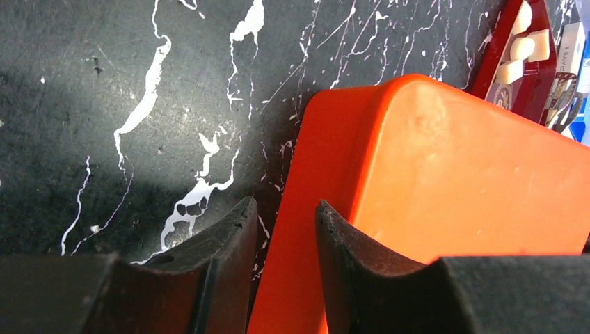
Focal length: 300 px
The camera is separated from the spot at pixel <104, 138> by 0.13 m.
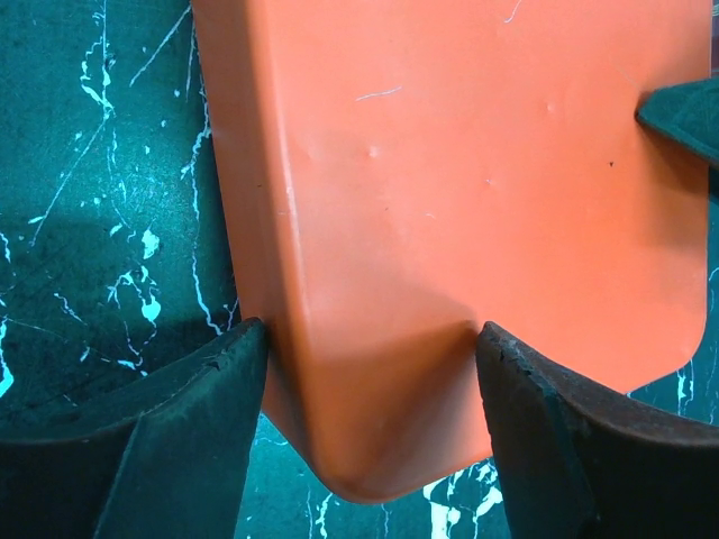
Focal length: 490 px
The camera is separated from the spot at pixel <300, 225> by 0.12 m.
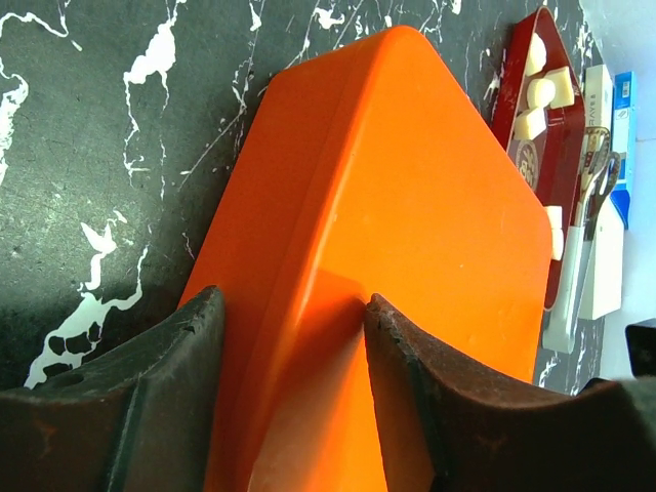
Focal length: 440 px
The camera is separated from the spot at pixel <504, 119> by 0.36 m.
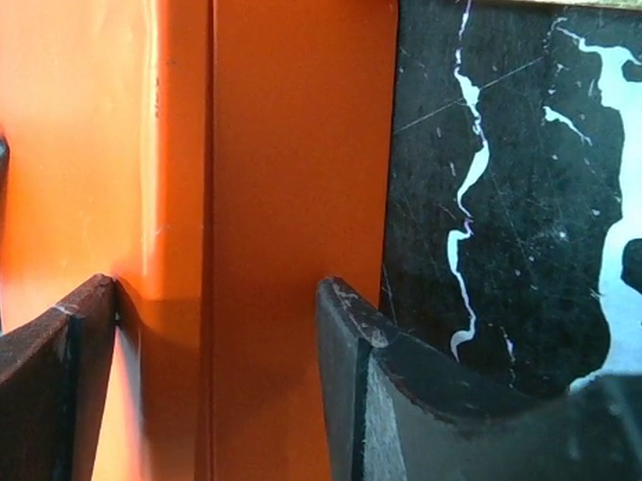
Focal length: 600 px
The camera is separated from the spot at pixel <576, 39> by 0.12 m.
